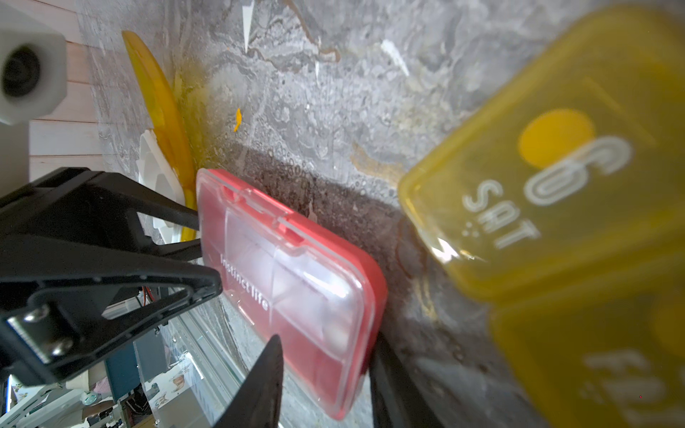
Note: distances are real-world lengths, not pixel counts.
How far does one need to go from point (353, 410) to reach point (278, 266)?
7.7 cm

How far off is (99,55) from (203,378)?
1.465 feet

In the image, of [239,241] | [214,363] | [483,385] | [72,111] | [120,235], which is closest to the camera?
[483,385]

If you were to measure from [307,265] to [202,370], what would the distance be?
26.9cm

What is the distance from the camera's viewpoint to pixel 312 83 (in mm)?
96

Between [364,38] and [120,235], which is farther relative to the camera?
[120,235]

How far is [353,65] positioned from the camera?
8.2 cm

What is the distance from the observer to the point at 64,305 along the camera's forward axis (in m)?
0.102

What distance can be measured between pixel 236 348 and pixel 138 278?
11.9cm

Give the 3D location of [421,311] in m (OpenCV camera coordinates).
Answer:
(0.032, 0.032, 0.081)

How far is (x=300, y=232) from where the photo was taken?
8.8 centimetres

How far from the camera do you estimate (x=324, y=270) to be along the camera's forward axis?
80 mm

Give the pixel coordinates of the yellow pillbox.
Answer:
(163,111)

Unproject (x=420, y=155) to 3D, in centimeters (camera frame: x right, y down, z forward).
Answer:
(2.8, -1.6, 7.3)

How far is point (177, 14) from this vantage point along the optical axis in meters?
0.162

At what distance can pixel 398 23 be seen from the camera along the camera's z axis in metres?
0.071

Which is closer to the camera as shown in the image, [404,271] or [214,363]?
[404,271]

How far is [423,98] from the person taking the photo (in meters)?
0.069
